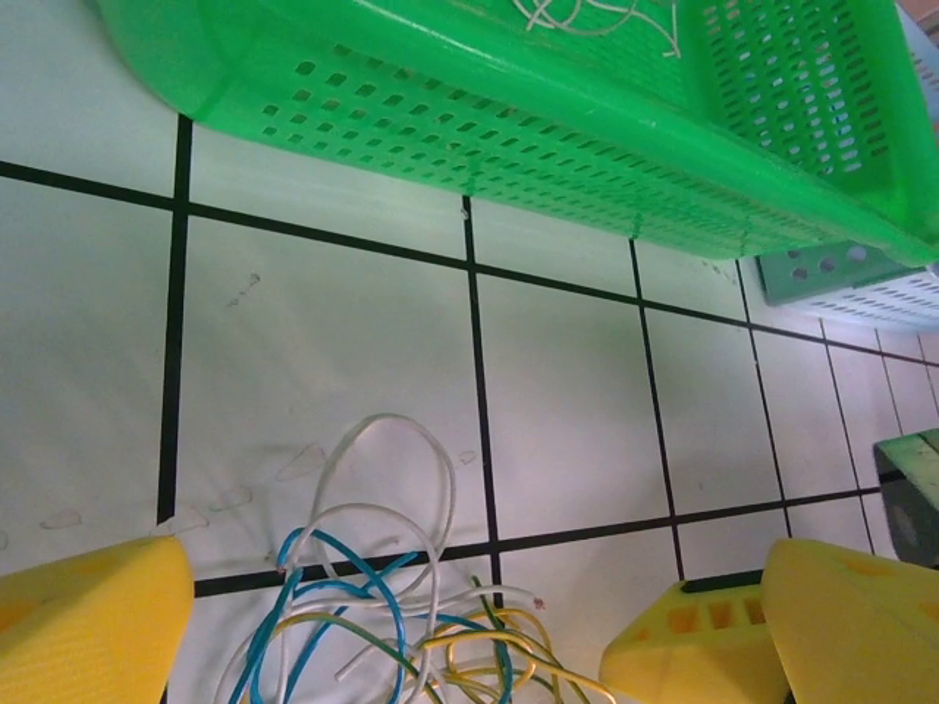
- To get the tool pointing straight at the green basket located at (778, 138), which way do I go and by how much (mm)?
- Right 170 mm, then up 38 mm.
- Give the along-axis distance from the fingertip plane to the green basket located at (778, 138). (Unit: mm)
- Roughly 272 mm.
